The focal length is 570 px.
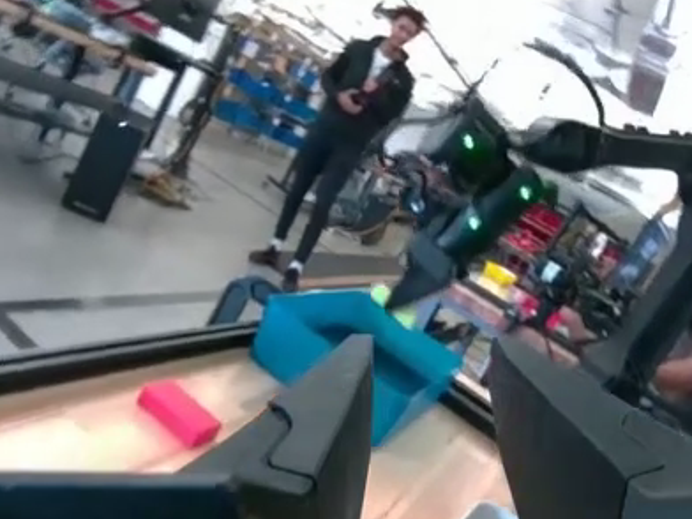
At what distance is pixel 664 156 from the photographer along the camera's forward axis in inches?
22.02

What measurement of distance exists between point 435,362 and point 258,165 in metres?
4.834

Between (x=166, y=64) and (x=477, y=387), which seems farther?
(x=166, y=64)

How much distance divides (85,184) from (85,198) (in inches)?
3.05

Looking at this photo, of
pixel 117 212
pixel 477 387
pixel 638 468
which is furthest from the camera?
pixel 117 212

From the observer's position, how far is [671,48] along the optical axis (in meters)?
3.828

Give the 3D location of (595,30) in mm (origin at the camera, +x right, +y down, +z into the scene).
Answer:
(1873, -1715, 4154)

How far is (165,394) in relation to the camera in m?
0.456

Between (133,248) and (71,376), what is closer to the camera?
(71,376)

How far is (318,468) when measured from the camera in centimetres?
5.9

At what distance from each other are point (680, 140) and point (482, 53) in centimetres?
425.8

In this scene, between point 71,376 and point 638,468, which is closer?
point 638,468

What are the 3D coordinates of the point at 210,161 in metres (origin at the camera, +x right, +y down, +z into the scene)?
(-1.224, -0.894, 5.339)

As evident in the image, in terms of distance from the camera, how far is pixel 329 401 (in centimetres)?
7.6

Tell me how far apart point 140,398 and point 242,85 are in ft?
15.174

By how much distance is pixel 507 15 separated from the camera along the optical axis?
14.191 ft

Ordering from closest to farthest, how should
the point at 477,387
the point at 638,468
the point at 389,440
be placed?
the point at 638,468
the point at 389,440
the point at 477,387

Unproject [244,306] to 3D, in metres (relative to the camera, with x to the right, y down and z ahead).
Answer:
(-0.128, 0.060, 0.741)

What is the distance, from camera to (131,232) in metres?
3.369

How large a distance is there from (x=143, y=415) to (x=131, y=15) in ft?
12.458

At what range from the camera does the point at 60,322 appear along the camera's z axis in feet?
7.208

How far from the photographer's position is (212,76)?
4203 millimetres

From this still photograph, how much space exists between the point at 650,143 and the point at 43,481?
628mm
